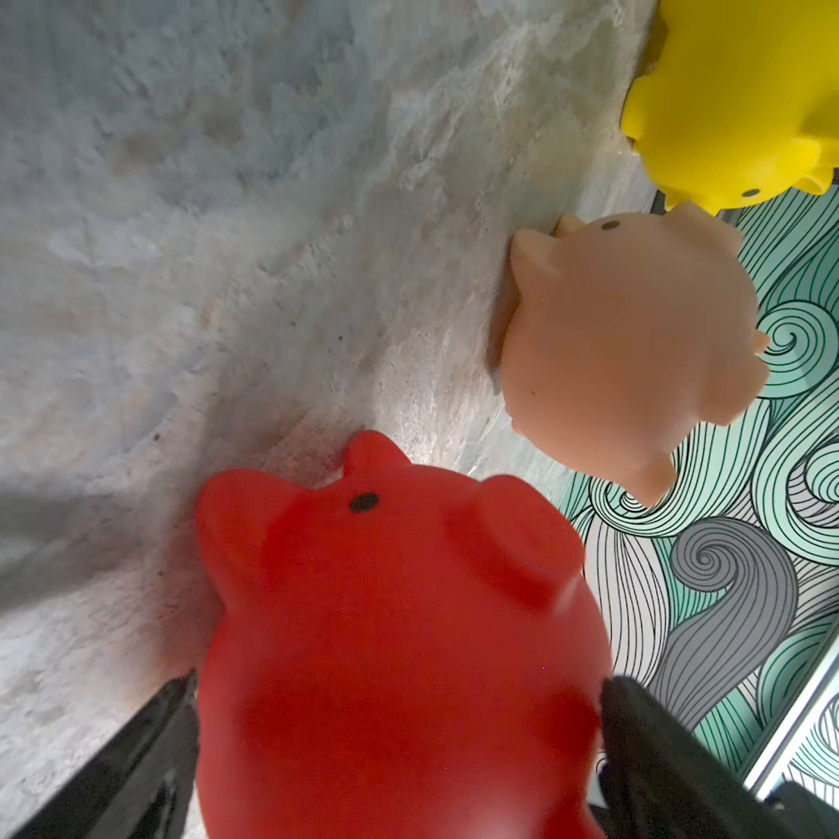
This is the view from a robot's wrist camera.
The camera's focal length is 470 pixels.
Putting the peach-pink piggy bank and the red pig near <410, 662> in a lunchbox without changing their sideways order in the image, on which side does the red pig near <410, 662> end up: left or right?
Answer: Left
If the red pig near <410, 662> is nudged a bit to the left in the camera view, does the horizontal gap between it and the peach-pink piggy bank shrink?
Answer: No
Turn the image a quarter turn counterclockwise. Which of the yellow pig near <740, 115> or the peach-pink piggy bank would then be further left?
Answer: The yellow pig
